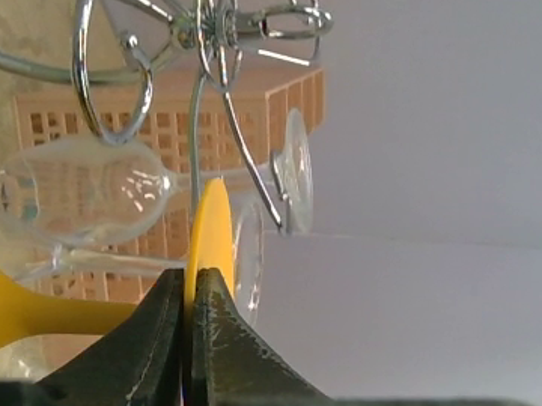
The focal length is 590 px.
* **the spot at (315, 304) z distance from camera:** 105 cm
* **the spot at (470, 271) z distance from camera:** 104 cm
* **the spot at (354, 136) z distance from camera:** 91 cm
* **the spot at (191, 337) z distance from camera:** 11 cm
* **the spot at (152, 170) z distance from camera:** 33 cm
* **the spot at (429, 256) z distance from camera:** 107 cm
